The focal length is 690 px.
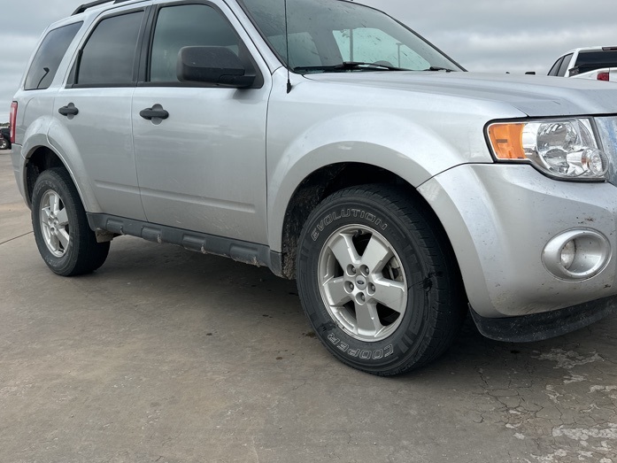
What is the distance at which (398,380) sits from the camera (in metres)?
2.96

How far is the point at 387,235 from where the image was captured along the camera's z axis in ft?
9.25

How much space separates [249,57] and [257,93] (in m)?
0.22

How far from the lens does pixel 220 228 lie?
3.67m

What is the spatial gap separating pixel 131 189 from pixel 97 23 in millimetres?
1289

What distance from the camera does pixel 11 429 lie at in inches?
106

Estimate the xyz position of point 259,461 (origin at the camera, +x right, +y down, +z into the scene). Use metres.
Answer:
(-0.16, 0.78, 2.37)

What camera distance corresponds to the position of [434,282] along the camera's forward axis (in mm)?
2702

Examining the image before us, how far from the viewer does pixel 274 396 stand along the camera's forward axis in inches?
113

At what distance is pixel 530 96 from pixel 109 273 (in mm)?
3482

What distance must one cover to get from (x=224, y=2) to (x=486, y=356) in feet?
7.42

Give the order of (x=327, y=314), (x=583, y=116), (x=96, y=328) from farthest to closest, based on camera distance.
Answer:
(x=96, y=328) → (x=327, y=314) → (x=583, y=116)

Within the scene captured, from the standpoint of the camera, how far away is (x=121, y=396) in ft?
9.63

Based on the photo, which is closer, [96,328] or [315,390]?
[315,390]

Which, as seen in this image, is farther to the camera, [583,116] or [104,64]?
[104,64]

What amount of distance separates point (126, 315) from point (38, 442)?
59.2 inches

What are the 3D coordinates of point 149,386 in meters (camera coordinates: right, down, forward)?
(-0.69, 0.67, 3.02)

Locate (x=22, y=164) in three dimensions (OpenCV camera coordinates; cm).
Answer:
(-213, -50, 519)

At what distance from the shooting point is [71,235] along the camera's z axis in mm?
4794

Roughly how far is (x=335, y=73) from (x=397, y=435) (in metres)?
1.73

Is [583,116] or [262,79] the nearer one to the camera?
[583,116]

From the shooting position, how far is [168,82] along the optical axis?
3.88 meters

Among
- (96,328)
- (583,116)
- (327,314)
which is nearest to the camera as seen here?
(583,116)
